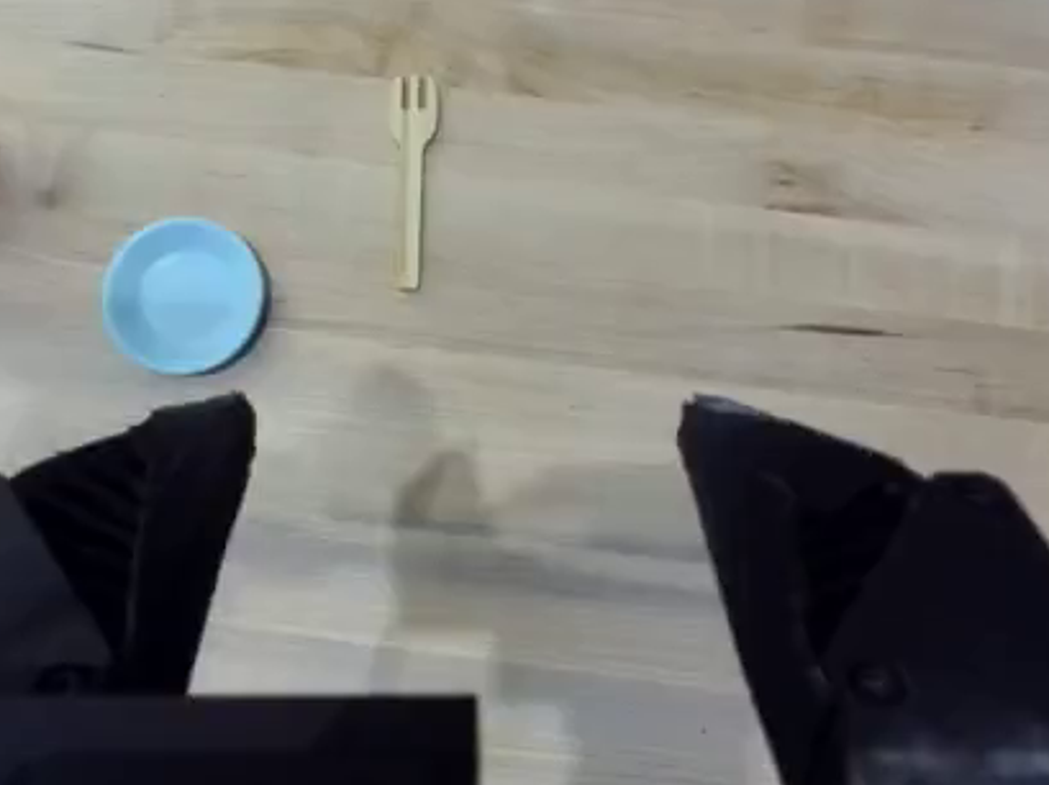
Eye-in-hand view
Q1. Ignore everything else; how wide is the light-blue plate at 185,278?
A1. 3.2 in

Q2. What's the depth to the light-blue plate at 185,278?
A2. 18.3 in

